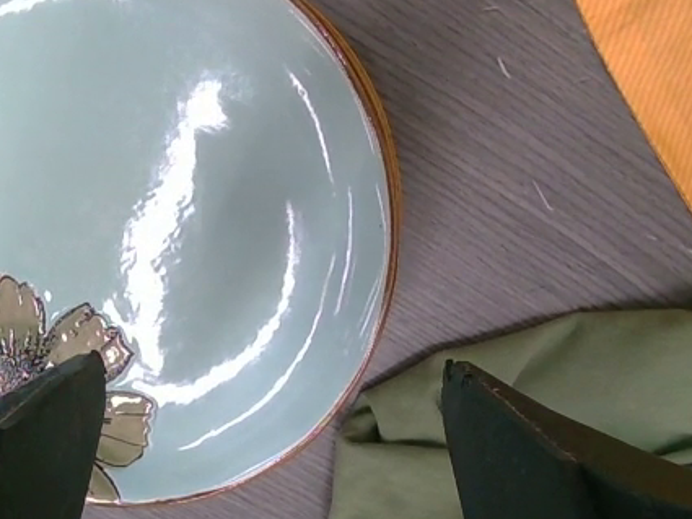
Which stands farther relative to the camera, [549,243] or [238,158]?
[549,243]

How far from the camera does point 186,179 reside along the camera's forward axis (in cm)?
21.1

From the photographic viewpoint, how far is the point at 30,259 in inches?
8.45

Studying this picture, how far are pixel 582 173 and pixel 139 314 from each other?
165mm

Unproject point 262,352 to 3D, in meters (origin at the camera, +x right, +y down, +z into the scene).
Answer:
(-0.029, 0.032, 0.219)

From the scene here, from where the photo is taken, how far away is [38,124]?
0.205 m

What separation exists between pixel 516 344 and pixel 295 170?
0.353ft

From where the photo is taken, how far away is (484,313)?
24.7 cm

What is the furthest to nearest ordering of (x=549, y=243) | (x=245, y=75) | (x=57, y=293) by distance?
(x=549, y=243), (x=57, y=293), (x=245, y=75)

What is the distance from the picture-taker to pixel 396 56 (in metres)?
0.222

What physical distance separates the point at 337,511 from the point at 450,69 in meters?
0.170

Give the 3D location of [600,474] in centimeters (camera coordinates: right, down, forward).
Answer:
(3.2, 2.7, 8.2)

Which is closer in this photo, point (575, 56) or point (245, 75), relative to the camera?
point (245, 75)

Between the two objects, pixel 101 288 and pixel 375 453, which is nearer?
pixel 101 288

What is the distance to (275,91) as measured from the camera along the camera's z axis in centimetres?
19.7

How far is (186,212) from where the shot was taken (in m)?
0.214

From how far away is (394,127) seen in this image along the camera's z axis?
0.748 feet

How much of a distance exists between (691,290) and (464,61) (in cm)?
12.1

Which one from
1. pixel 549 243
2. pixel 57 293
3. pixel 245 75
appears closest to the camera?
pixel 245 75

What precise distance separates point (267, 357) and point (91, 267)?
70mm

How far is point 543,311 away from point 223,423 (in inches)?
4.98

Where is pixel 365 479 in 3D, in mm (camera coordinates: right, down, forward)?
(7, 85, 243)

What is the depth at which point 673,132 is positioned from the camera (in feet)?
0.755
